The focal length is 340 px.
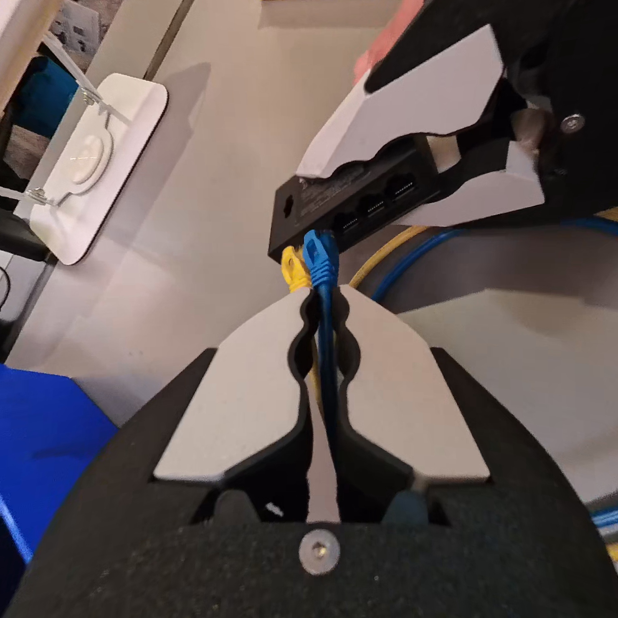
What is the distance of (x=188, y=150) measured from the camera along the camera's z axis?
0.340 metres

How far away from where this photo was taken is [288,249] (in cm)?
16.3

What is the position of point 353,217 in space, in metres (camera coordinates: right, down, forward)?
(0.021, -0.041, 0.153)

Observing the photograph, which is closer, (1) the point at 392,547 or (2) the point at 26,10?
(1) the point at 392,547

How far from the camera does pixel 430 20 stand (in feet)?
0.304

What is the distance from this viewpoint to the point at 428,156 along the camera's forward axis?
0.135 metres

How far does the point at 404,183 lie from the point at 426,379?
0.301ft

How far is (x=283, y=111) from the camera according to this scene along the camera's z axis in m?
0.287

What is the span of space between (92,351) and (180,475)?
0.329 metres

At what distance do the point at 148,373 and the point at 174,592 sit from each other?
0.272 m

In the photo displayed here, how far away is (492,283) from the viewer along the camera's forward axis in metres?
0.175

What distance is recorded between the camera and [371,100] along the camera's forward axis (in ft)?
0.386

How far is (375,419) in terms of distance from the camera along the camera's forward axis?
73mm

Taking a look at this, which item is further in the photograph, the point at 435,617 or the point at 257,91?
the point at 257,91

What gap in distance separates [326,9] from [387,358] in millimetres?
333

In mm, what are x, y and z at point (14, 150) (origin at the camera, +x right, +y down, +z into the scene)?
(-1976, -1062, 2415)

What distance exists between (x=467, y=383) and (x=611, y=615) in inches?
1.75

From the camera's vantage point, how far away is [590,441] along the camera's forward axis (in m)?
0.140

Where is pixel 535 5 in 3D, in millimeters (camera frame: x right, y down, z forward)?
(56, -74, 82)

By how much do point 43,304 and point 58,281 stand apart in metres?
0.033
